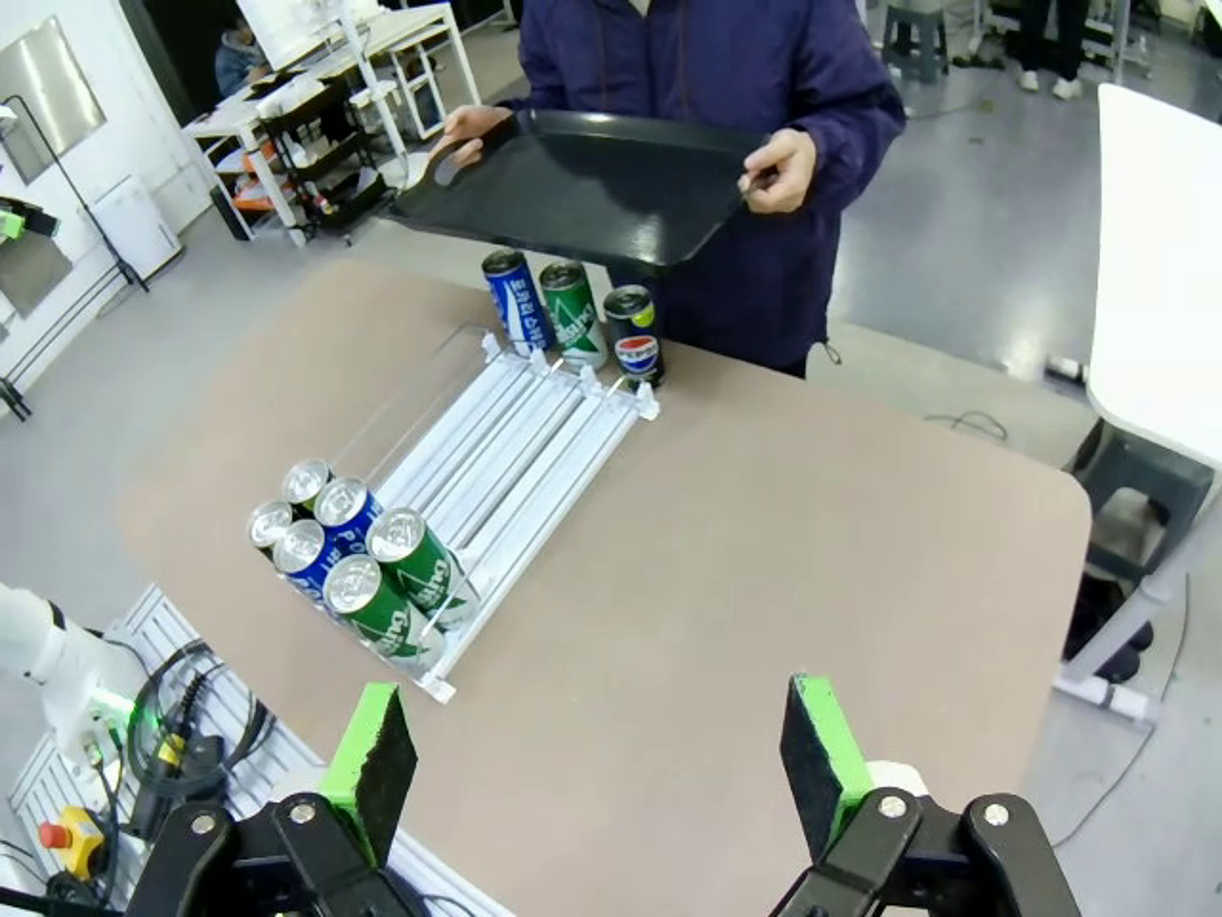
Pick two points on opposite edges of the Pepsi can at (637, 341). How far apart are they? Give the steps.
Actual size ≈ 10.4 cm
Opposite edges: (624, 288), (647, 380)
Size in the image = √((647 - 624)² + (380 - 288)²) = 95 px
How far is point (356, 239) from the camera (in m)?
2.860
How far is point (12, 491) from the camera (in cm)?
247.9
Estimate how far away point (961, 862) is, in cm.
8.2
